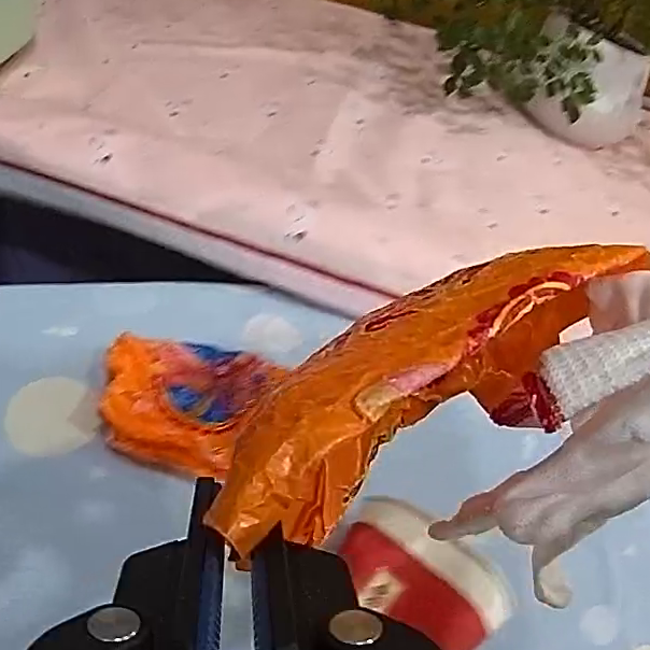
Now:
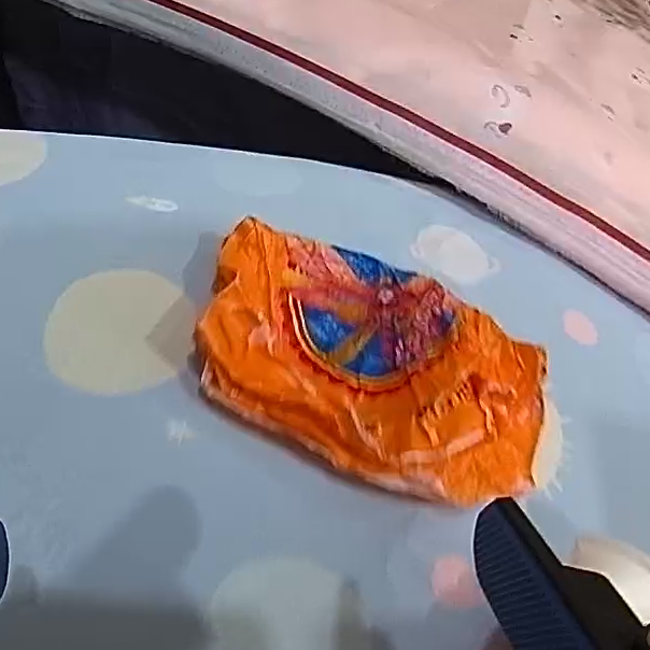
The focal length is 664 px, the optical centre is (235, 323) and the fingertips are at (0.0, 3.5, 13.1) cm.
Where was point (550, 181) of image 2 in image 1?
[337, 268]
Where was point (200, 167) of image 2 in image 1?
[87, 300]
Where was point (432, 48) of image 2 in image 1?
[246, 186]
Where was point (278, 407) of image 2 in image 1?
[158, 448]
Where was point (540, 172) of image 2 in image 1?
[330, 263]
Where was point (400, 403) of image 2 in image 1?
[234, 434]
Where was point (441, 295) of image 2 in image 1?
[258, 363]
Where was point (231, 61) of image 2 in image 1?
[96, 216]
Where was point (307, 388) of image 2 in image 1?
[174, 434]
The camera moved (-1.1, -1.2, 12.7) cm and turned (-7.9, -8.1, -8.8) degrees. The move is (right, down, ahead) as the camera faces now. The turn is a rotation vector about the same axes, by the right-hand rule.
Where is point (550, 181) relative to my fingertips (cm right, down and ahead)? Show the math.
Match in image 1: (337, 268)
Lens distortion: too large to triangulate
Depth ≈ 27.7 cm
Right of the camera ≈ 14.5 cm
Down from the camera ≈ -6.6 cm
From the fingertips = (right, down, depth) − fingertips = (14.5, -6.6, 27.7) − (0.0, 3.5, 13.1) = (14.5, -10.1, 14.6) cm
Between the fingers? no
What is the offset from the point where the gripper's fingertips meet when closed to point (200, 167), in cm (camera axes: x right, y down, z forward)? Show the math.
Match in image 1: (87, 300)
Lens distortion: too large to triangulate
Depth ≈ 28.6 cm
Right of the camera ≈ -1.5 cm
Down from the camera ≈ -6.9 cm
From the fingertips = (right, down, depth) − fingertips = (-1.5, -6.9, 28.6) − (0.0, 3.5, 13.1) = (-1.5, -10.4, 15.5) cm
Between the fingers? no
